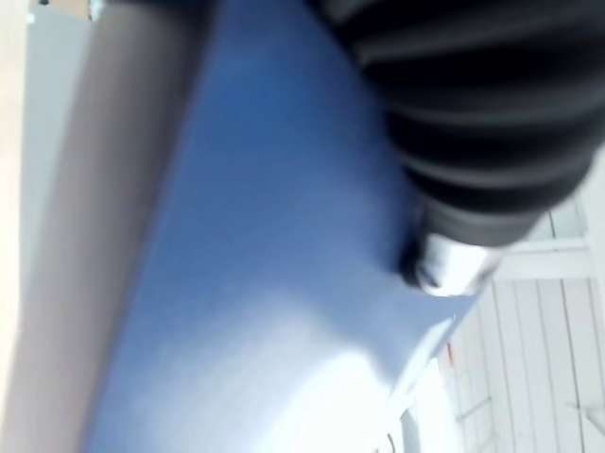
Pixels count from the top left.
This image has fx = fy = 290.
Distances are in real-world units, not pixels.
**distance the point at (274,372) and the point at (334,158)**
0.058 metres

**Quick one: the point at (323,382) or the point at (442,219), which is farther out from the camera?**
the point at (323,382)

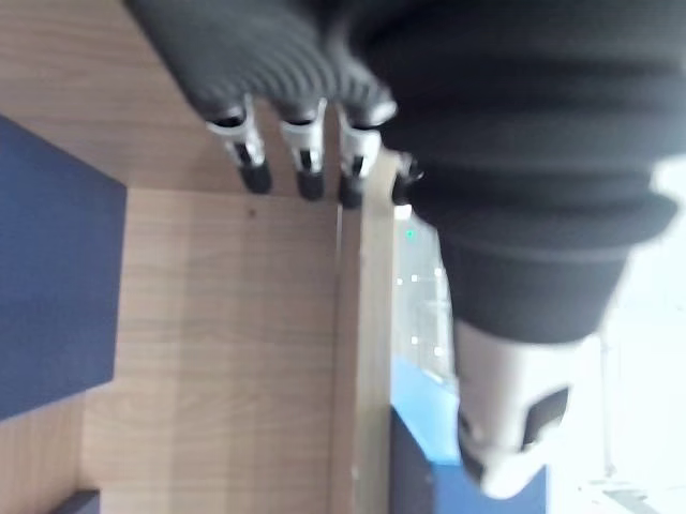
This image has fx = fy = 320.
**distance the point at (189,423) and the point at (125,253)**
0.271 metres

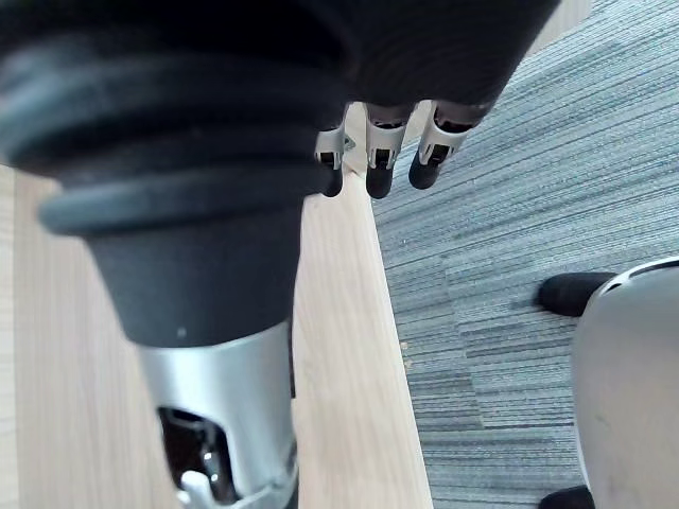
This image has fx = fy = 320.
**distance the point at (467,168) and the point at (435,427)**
0.502 metres

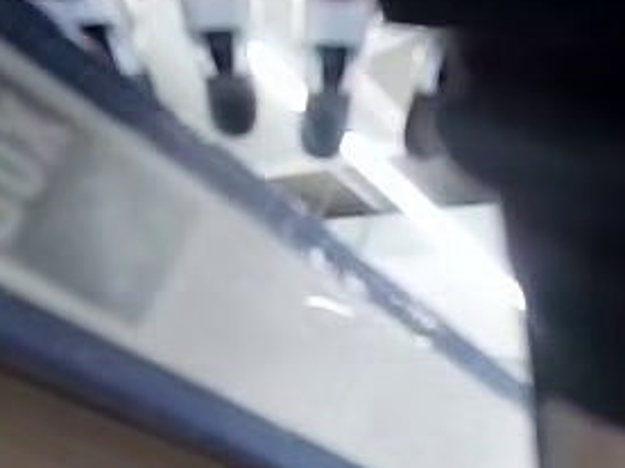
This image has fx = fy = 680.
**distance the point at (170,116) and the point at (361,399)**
0.052 metres

